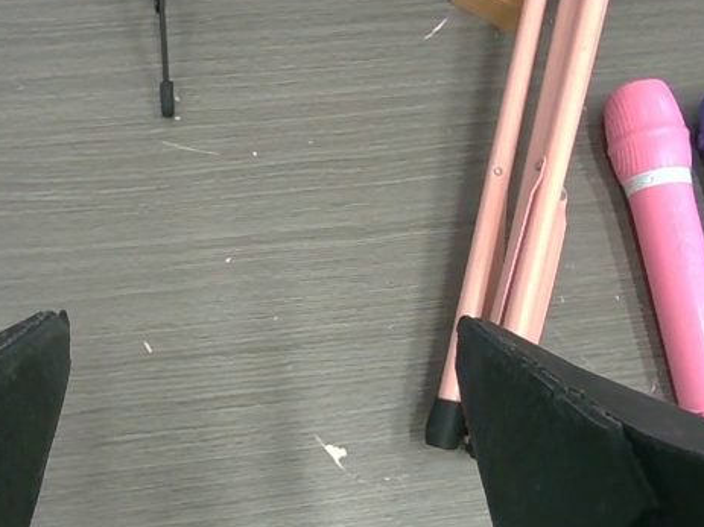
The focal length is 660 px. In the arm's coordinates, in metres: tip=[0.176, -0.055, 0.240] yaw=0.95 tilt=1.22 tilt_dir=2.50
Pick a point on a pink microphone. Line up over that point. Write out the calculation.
Pink microphone: at (677, 248)
Spot straight below the gripper: (245, 424)
Error right in the image ~ 0.248 m
Error up in the image ~ 0.096 m
Image right, in the arm's axes = (cos(yaw), sin(yaw)) = (cos(0.95), sin(0.95)) = (0.582, 0.813)
Image up, in the arm's axes = (-sin(yaw), cos(yaw)) = (-0.813, 0.582)
Move = error right * image right + error up * image up = 0.248 * (0.582, 0.813) + 0.096 * (-0.813, 0.582) = (0.066, 0.257) m
New position = tip + move = (0.176, -0.055) + (0.066, 0.257) = (0.242, 0.202) m
Distance to move = sqrt(0.066**2 + 0.257**2) = 0.265 m
Lined up before moving (within 0.02 m)? 0.265 >= 0.02, so no
